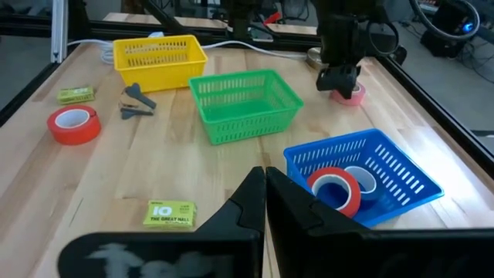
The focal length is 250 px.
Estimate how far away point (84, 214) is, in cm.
27.8
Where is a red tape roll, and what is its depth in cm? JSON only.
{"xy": [74, 126], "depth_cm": 33.9}
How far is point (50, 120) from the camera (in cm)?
34.4
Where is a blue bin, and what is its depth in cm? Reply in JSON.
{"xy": [364, 149], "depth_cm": 35.9}
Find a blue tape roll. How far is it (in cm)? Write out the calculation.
Position in the image: (371, 192)
Opposite edges: (357, 166), (373, 204)
Span in the image = √((373 − 357)² + (204 − 166)²) = 41 px
Actual span ≈ 5.2 cm
Depth = focal length × actual span ÷ span in the image = 250 × 5.2 ÷ 41 = 31.7 cm
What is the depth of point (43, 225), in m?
0.27
